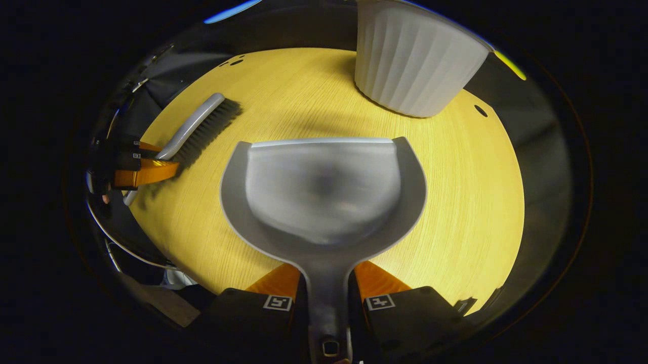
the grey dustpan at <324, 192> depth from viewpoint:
6.7in.
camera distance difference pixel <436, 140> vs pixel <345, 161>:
1.1in.
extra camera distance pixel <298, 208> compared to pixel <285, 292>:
3.5in.
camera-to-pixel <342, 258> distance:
4.6in.
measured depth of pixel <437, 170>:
7.5in.
